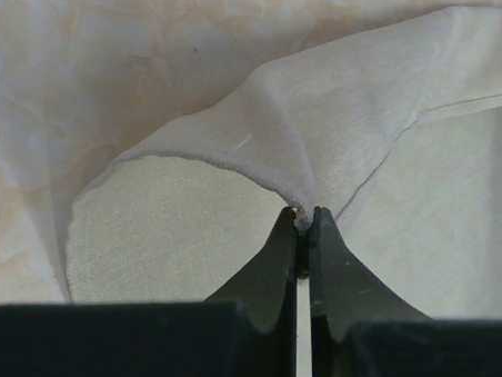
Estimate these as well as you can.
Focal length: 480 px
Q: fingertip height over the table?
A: ~116mm.
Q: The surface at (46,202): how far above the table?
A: ~0mm.
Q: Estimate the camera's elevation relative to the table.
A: ~225mm.
